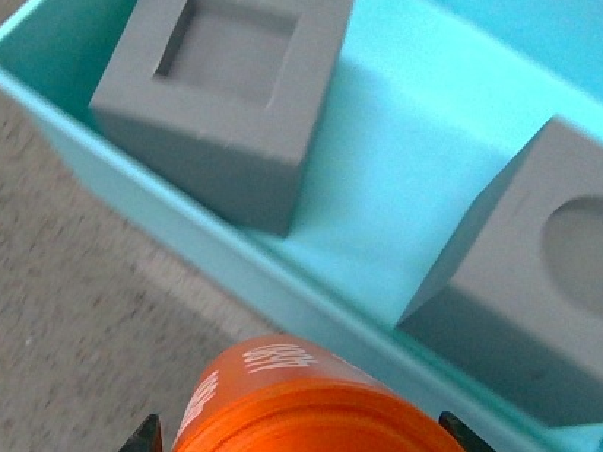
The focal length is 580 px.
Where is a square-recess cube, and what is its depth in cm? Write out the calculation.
Pixel: (212, 89)
Endpoints: (113, 56), (319, 116)
Apparent span = √((319 − 113)² + (116 − 56)²) = 215 px
True span ≈ 8.6 cm
Depth = focal length × true span ÷ apparent span = 580 × 8.6 ÷ 215 = 23.2 cm
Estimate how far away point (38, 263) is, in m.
0.296
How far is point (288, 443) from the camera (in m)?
0.071
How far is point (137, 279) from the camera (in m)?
0.294
